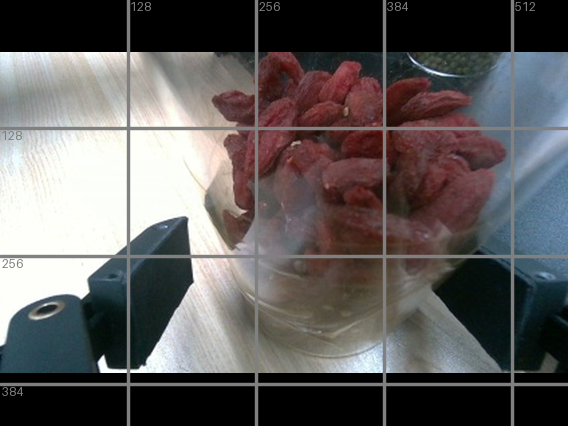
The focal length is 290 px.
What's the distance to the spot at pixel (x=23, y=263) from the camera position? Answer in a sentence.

From where the picture was taken, the spot at pixel (x=23, y=263) is about 12.7 centimetres away.

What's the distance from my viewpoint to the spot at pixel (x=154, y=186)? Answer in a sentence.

The picture puts the spot at pixel (x=154, y=186) at a depth of 15.1 centimetres.

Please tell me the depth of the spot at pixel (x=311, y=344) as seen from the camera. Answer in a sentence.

In this image, the depth of the spot at pixel (x=311, y=344) is roughly 8.5 centimetres.

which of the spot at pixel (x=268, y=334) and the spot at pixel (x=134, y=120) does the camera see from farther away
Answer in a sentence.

Depth comparison of the spot at pixel (x=268, y=334) and the spot at pixel (x=134, y=120): the farther is the spot at pixel (x=134, y=120).

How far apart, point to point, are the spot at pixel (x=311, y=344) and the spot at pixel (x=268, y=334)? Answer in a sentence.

As the crow flies, the spot at pixel (x=311, y=344) to the spot at pixel (x=268, y=334) is 1.4 centimetres.

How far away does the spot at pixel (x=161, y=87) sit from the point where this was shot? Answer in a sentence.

Measured from the camera, the spot at pixel (x=161, y=87) is 20.9 centimetres away.

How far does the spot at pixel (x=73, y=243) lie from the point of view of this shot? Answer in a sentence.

The spot at pixel (x=73, y=243) is at a depth of 13.2 centimetres.

